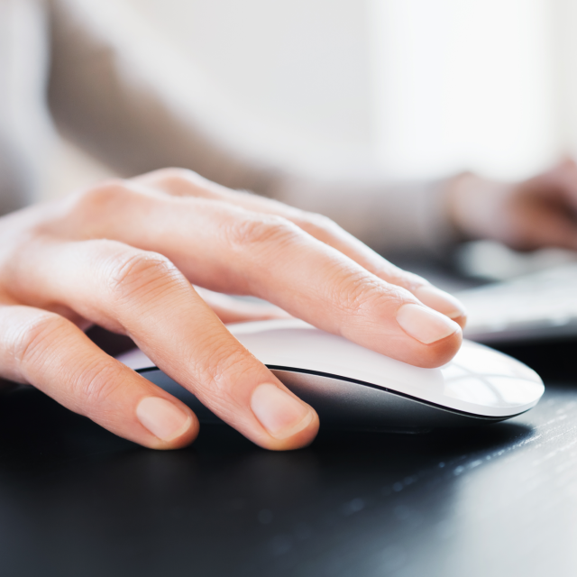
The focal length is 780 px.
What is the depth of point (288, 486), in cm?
14.5
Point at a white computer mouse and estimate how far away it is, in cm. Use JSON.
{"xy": [374, 380], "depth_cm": 16.9}
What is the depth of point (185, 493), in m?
0.145
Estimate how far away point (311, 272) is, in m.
0.197
